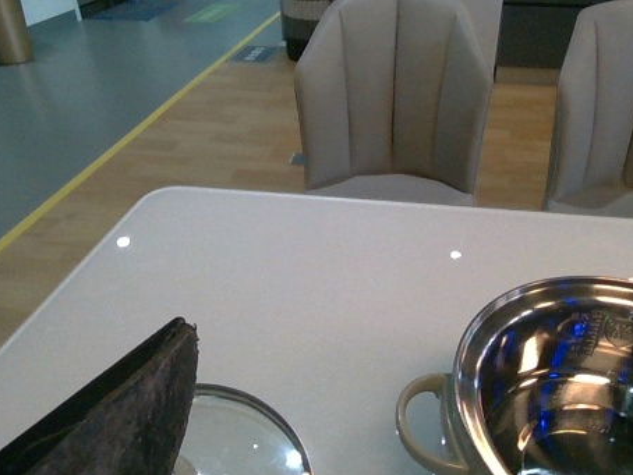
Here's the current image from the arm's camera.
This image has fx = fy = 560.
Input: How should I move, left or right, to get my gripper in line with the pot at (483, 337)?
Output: right
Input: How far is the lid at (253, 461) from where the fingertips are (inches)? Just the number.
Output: 16.3
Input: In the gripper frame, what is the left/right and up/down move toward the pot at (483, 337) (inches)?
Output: 2.8 right, 7.8 down
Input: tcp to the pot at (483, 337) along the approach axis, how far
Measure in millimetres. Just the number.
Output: 221
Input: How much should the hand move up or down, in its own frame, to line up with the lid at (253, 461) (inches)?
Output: 13.1 down
